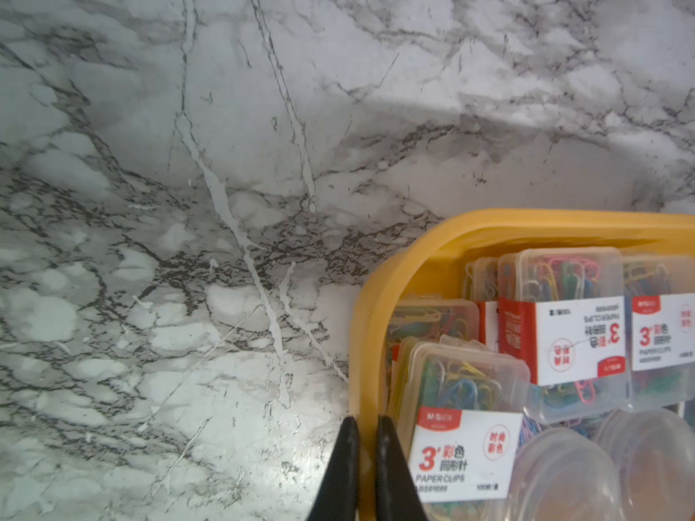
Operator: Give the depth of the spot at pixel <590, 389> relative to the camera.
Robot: 114 mm
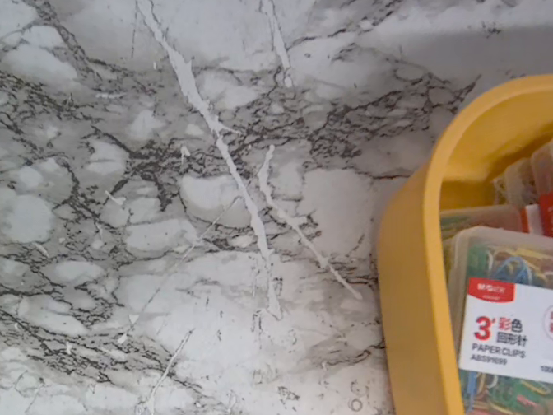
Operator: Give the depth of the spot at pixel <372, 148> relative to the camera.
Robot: 284 mm
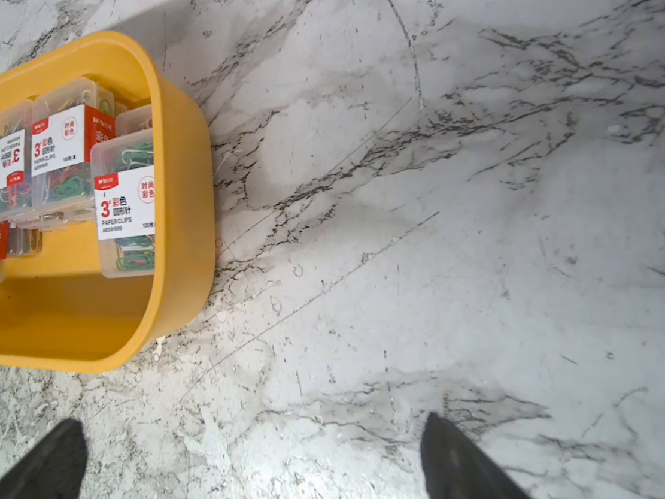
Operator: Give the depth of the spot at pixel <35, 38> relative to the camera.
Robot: 297 mm
